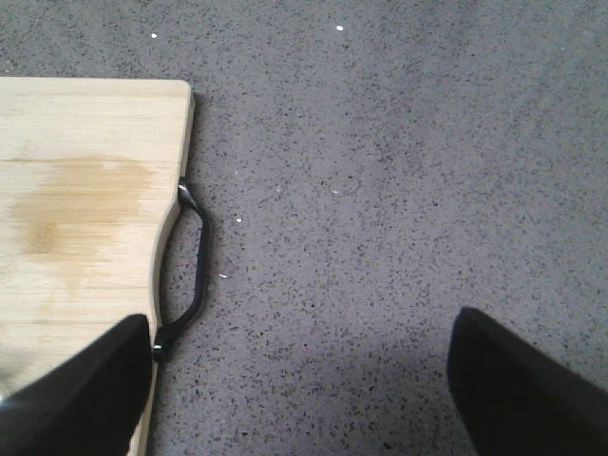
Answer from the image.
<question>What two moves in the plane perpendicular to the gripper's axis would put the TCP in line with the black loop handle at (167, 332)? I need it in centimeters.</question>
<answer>Move the gripper 7.4 centimeters left and 7.4 centimeters down.</answer>
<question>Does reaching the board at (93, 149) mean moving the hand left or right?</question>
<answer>That's left.</answer>
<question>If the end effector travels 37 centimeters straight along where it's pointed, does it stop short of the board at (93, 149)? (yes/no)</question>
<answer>No.</answer>
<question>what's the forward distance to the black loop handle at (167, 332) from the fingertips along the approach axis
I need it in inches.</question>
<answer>Estimated 4.5 inches.</answer>
